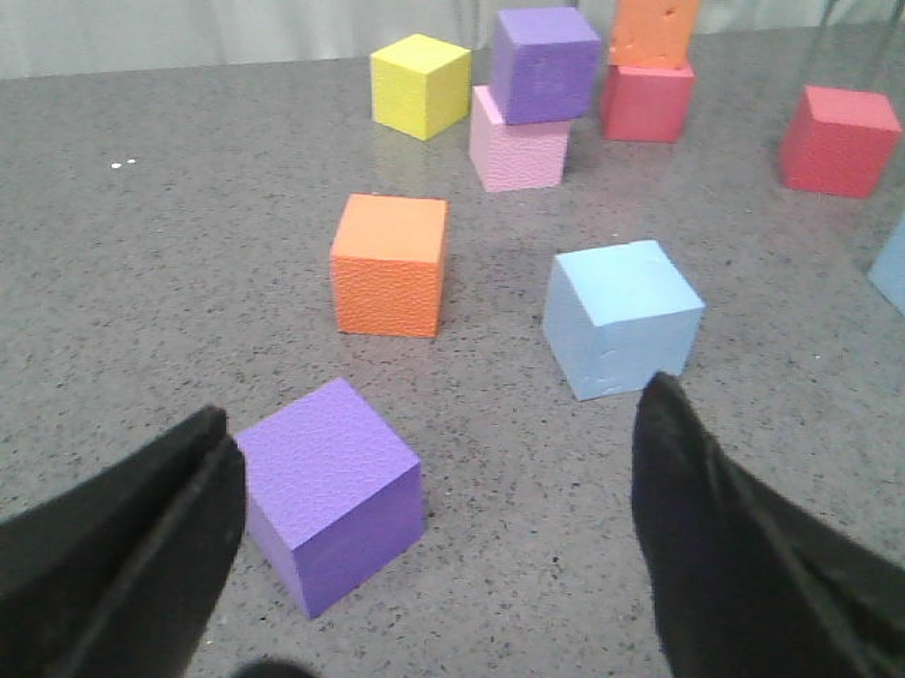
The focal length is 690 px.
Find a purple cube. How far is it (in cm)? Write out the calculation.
Location: (334, 479)
Opposite edges: (276, 412), (382, 565)
Span in the image = sqrt((382 - 276)**2 + (565 - 412)**2) = 186 px
Actual span ~ 8.1 cm
Depth = focal length * actual span / span in the image = 690 * 8.1 / 186 = 30.0 cm
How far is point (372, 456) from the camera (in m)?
0.282
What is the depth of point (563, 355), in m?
0.393
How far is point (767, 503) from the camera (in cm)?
8.2
